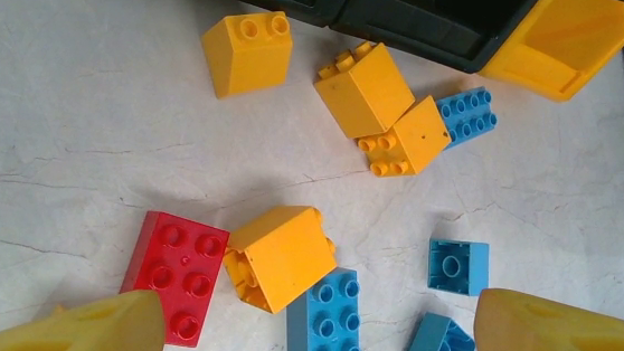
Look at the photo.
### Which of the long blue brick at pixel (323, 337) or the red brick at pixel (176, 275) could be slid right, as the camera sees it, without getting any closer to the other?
the long blue brick

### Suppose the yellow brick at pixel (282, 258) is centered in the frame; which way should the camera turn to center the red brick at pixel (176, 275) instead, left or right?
left

